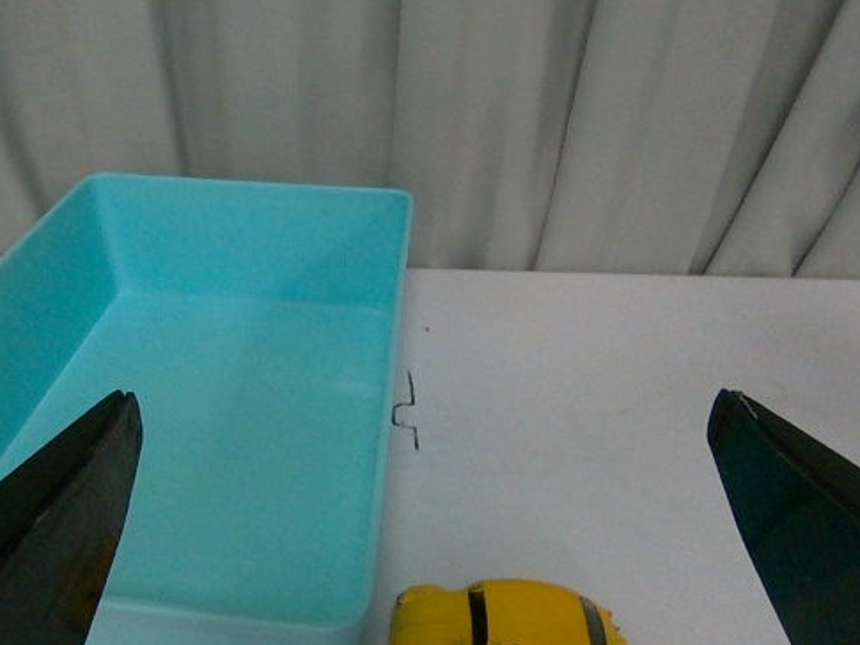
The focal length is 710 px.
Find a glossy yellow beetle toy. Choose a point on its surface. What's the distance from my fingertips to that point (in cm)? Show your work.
Where the fingertips would meet: at (412, 396), depth ≈ 10.2 cm
Glossy yellow beetle toy: at (508, 622), depth ≈ 29.8 cm
Ahead = object depth - fingertip depth = 29.8 - 10.2 = 19.6 cm
Right of the fingertips ≈ 5.8 cm
Down from the fingertips ≈ 13.8 cm
Distance = √(ahead² + right² + down²) = √(19.6² + 5.8² + 13.8²) = 24.7 cm
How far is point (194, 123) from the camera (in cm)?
53.9
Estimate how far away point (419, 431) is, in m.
0.448
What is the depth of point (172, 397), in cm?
46.5
